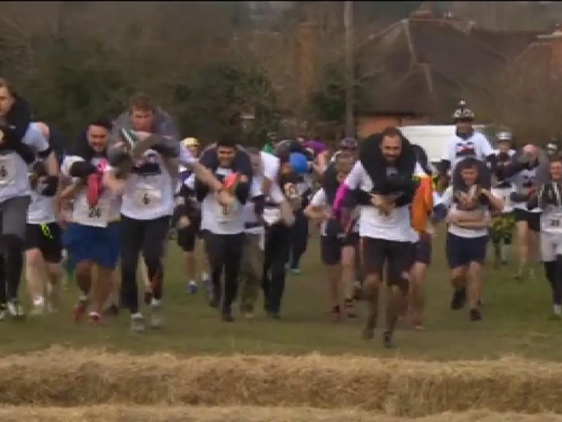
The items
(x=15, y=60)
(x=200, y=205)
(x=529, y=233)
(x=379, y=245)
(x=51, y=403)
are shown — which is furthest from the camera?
(x=15, y=60)

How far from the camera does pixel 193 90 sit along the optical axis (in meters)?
34.7

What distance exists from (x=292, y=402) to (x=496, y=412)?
1.41m

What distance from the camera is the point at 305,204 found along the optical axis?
1719 cm

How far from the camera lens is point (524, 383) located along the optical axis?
929 centimetres

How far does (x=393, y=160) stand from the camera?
480 inches

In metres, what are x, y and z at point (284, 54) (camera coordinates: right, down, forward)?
(0.09, -3.99, 34.09)

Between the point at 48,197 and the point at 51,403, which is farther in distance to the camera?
the point at 48,197

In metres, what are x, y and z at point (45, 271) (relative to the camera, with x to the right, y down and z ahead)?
(-2.56, 0.65, 14.56)

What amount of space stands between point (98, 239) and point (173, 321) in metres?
1.44

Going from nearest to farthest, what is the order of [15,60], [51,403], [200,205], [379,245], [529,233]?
[51,403] < [379,245] < [200,205] < [529,233] < [15,60]

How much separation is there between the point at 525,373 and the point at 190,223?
7257 millimetres

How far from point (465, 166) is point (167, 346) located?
467cm

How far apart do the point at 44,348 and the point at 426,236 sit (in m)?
5.02

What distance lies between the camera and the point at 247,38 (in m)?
36.0

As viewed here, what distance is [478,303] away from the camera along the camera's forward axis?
15.7m

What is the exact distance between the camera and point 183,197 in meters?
15.5

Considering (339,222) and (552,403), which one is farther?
(339,222)

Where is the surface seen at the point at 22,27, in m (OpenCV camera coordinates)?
(-6.87, -4.88, 35.63)

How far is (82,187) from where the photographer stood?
42.6 ft

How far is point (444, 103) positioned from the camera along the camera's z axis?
44.5 metres

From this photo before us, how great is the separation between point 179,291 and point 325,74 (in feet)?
61.0

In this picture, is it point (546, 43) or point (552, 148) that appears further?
point (546, 43)
